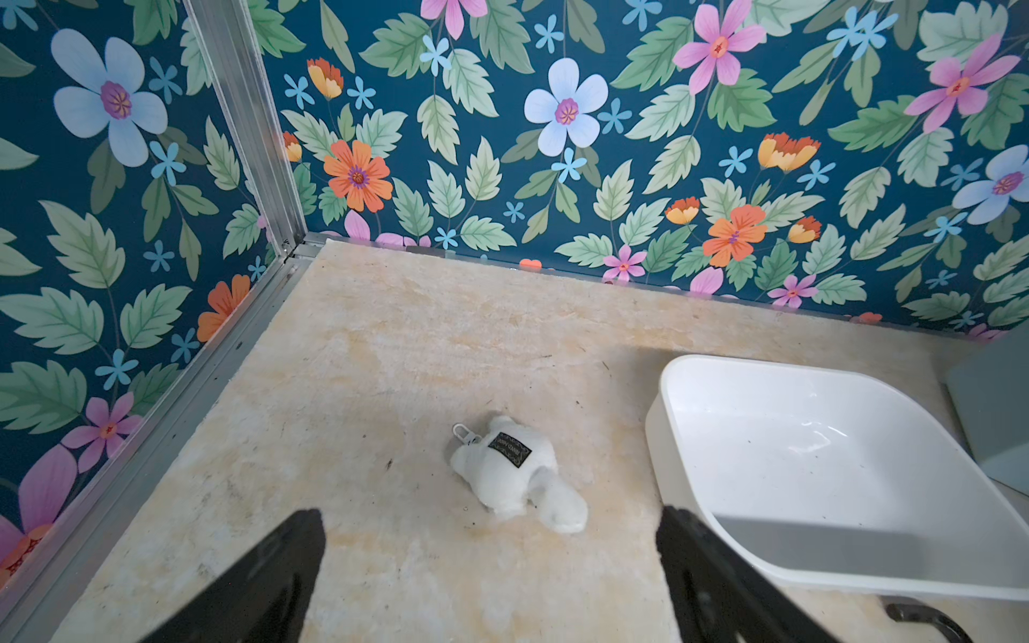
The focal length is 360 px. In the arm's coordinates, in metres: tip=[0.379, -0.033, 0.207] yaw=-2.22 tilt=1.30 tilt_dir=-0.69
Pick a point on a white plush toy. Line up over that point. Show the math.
White plush toy: pixel (515, 472)
Spot straight below the gripper: below the picture
Error right in the picture ≈ 0.028 m
Error up in the picture ≈ 0.084 m
Picture right, in the arm's axes = (cos(yaw), sin(yaw)) = (cos(-2.22), sin(-2.22)) = (-0.605, -0.797)
Picture up, in the arm's axes = (-sin(yaw), cos(yaw)) = (0.797, -0.605)
Move = error right · picture right + error up · picture up = 0.028 · (-0.605, -0.797) + 0.084 · (0.797, -0.605) = (0.050, -0.073) m
New position = tip + move = (0.379, -0.033) + (0.050, -0.073) = (0.429, -0.106) m
Length of the move = √(0.050² + (-0.073)²) = 0.088 m
Lined up to begin with (within 0.02 m)? 0.088 ≥ 0.02, so no
